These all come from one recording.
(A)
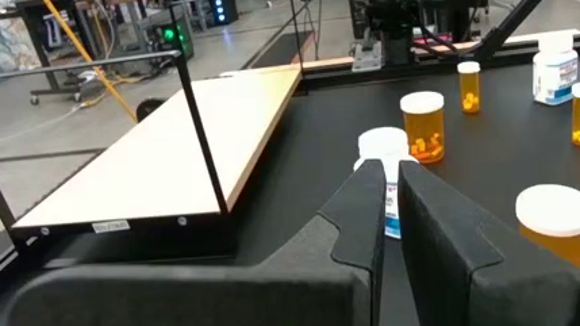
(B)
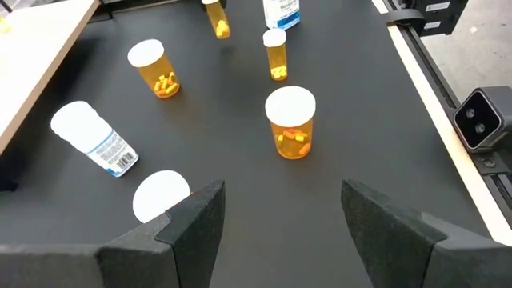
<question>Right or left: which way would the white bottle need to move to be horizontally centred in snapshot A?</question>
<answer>Left.</answer>
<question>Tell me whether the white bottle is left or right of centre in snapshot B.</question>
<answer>Left.</answer>
